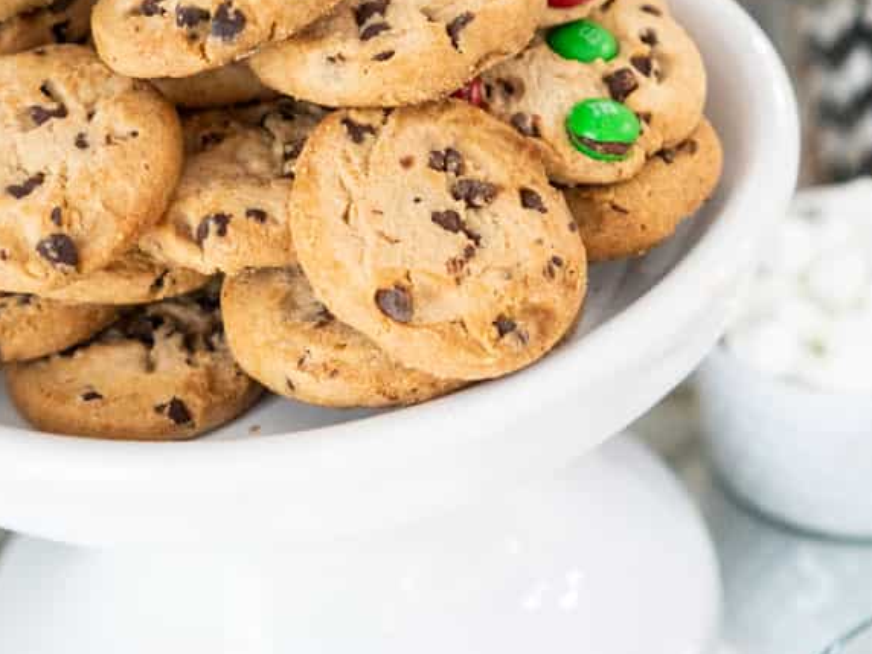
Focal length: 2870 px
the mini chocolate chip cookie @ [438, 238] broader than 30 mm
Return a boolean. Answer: true
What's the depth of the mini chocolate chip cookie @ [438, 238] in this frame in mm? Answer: The depth is 566 mm.
